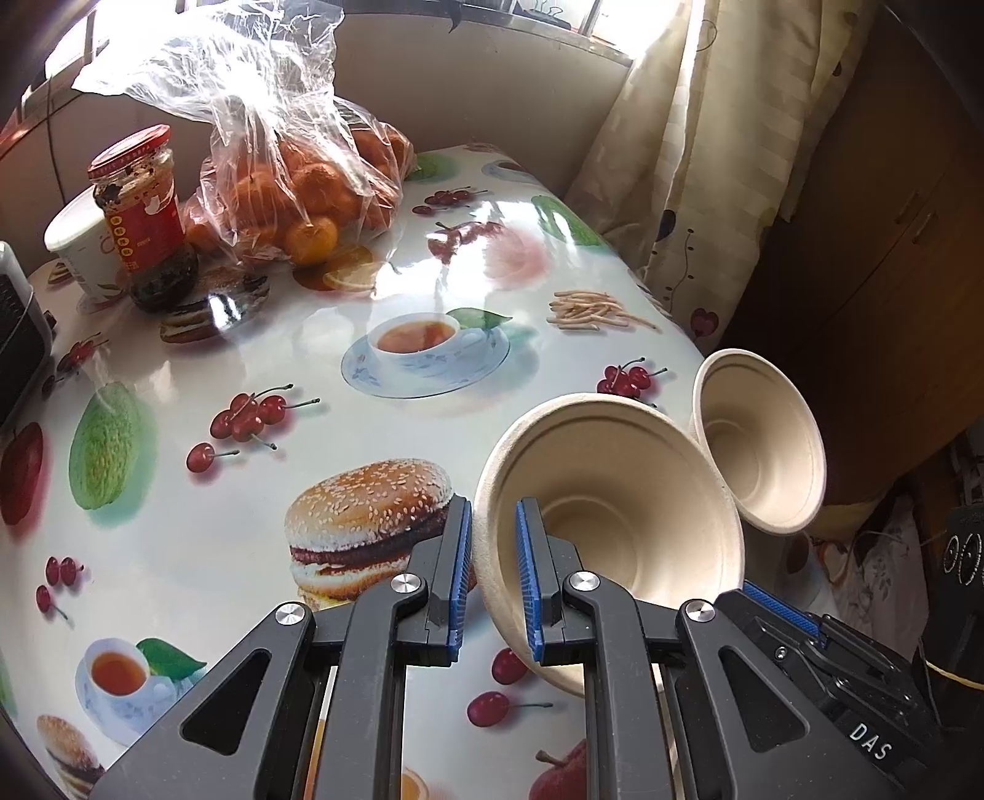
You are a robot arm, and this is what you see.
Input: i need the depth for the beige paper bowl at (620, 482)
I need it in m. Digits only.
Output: 0.177
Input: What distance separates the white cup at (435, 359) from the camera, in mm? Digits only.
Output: 234
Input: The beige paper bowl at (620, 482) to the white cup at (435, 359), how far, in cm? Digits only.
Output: 13.2
